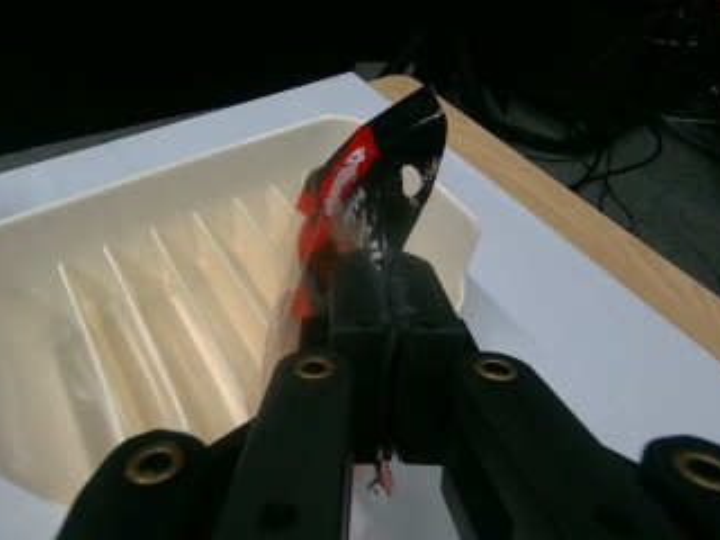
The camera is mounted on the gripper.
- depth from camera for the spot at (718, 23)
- 156.2 centimeters.
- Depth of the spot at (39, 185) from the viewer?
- 37.4 centimeters.
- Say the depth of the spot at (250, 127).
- 44.8 centimeters.
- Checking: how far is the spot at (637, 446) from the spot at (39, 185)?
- 45.5 centimeters.
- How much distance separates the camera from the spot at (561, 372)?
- 31.1 centimeters.
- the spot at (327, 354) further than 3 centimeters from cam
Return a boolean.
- True
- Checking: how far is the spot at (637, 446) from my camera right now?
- 28.5 centimeters.
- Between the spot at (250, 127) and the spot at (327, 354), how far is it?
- 41.1 centimeters.
